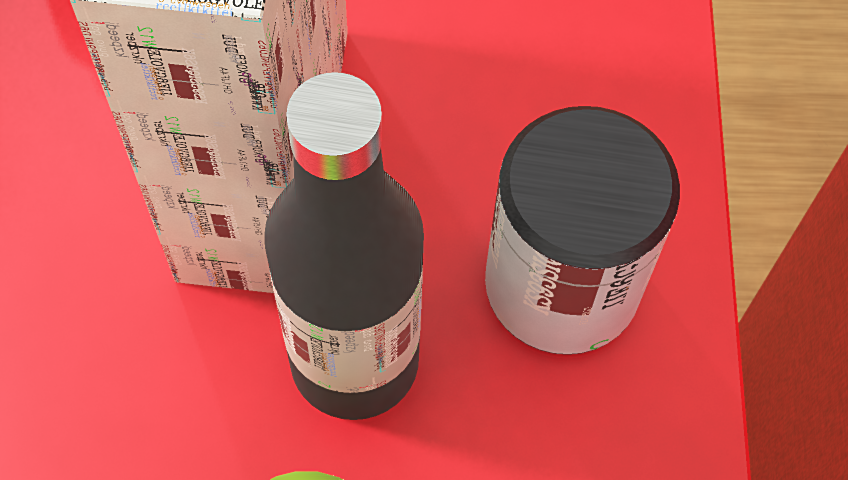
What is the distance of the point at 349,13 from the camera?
0.739 m

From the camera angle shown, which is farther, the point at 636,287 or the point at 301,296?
the point at 636,287

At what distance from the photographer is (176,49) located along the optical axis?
18.86 inches

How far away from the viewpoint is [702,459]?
644mm

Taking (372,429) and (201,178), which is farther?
(372,429)

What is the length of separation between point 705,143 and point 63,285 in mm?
321

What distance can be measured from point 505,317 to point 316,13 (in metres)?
0.165

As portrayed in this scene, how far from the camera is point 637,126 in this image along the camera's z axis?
0.589 meters

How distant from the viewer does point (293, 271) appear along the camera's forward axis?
0.518m

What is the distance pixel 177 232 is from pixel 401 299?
0.130m

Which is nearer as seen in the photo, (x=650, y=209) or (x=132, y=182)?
(x=650, y=209)

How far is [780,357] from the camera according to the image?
1.270 meters

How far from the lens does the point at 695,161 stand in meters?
0.707

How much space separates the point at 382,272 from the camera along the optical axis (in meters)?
0.516

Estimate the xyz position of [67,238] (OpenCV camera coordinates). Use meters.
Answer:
(-0.171, -0.001, 0.684)

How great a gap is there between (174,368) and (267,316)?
1.93 inches

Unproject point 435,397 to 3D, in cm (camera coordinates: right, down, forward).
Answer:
(0.5, 7.2, 65.4)
